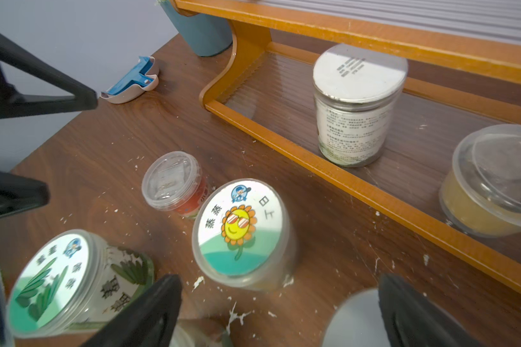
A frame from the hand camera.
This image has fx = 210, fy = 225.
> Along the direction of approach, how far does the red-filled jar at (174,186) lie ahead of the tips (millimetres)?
Looks like 155 mm.
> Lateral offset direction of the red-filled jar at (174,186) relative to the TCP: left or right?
Left, as far as I can tell.
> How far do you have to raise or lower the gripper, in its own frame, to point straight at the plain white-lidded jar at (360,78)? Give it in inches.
Shift 2.6 in up.
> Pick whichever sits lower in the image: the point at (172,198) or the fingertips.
In the image, the fingertips appear lower than the point at (172,198).
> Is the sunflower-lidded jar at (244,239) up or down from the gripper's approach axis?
Move the gripper down.
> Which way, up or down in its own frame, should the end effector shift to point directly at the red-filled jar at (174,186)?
To aim directly at the red-filled jar at (174,186), the end effector must shift, in its own frame, down.
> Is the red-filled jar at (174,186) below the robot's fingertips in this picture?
No.
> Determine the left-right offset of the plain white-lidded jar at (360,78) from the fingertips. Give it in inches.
Looks like 3.2 in to the right.
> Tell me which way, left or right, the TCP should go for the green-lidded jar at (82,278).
My answer: left.
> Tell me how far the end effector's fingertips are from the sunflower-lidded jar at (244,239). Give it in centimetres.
Around 8.5 cm to the sunflower-lidded jar at (244,239).
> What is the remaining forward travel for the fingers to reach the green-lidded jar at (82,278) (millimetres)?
Close to 65 mm.
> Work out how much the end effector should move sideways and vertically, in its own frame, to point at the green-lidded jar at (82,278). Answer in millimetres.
Shift 169 mm to the left and 82 mm down.
